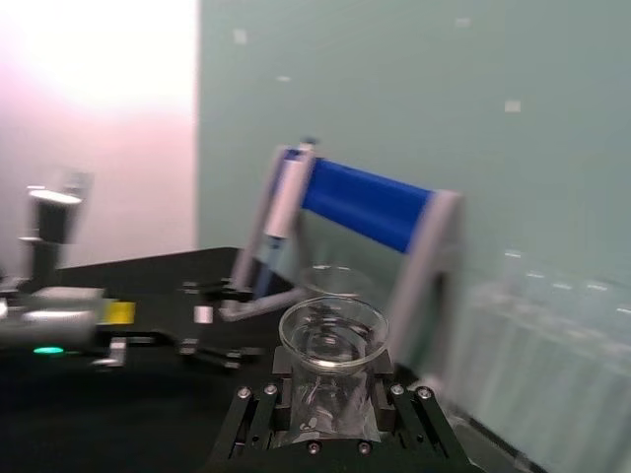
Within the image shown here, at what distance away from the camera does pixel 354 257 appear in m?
0.616

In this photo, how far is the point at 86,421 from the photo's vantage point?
15.59 inches

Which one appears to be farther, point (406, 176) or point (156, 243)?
point (156, 243)

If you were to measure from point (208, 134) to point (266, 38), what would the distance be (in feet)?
1.104

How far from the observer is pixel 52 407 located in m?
0.409

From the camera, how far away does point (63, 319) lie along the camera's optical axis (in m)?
0.327

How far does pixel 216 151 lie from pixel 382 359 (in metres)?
0.905

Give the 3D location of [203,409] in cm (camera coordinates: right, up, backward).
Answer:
(-12.2, -19.2, -43.0)

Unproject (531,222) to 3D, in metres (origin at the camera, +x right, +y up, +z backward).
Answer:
(0.226, 0.015, -0.399)

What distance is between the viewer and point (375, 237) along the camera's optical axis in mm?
429

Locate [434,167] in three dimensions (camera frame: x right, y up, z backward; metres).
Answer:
(0.151, 0.087, -0.484)

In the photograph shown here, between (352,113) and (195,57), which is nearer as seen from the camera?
(352,113)

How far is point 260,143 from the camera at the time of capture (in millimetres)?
802

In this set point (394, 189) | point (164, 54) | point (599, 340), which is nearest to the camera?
point (599, 340)

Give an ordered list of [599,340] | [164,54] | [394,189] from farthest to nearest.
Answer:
[164,54]
[394,189]
[599,340]

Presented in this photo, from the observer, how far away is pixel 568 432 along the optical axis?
39.3cm

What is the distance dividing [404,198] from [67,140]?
847 mm

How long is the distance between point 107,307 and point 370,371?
296mm

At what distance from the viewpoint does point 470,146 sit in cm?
44.3

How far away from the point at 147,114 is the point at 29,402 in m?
0.747

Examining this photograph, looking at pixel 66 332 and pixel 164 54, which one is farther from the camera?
pixel 164 54

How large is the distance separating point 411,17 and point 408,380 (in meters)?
0.476

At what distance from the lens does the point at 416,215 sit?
15.51 inches
